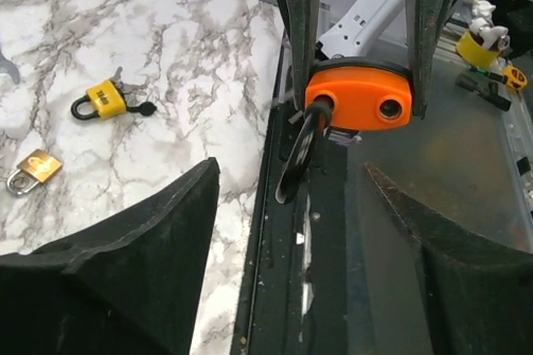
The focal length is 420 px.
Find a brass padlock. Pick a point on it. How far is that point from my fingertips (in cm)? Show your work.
Where the fingertips would meet: at (287, 172), depth: about 14.9 cm
Brass padlock: at (39, 166), depth: about 49.4 cm
Forward = object depth - fingertip depth = 49.4 - 14.9 = 34.5 cm
Right of the fingertips: about -31.2 cm
Down from the fingertips: about 3.8 cm
Total distance = sqrt(forward^2 + right^2 + down^2) = sqrt(34.5^2 + (-31.2)^2 + 3.8^2) = 46.7 cm
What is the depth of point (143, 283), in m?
0.084
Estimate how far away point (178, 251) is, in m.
0.105
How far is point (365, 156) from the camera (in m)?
0.704
